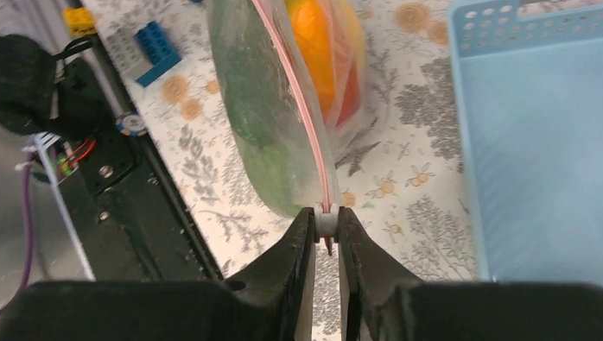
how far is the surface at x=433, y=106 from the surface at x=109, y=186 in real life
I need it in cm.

around 39.3 cm

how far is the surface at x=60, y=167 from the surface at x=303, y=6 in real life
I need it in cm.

around 42.9 cm

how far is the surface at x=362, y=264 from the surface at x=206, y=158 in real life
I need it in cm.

around 38.5 cm

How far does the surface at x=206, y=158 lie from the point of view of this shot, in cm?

around 44.9 cm

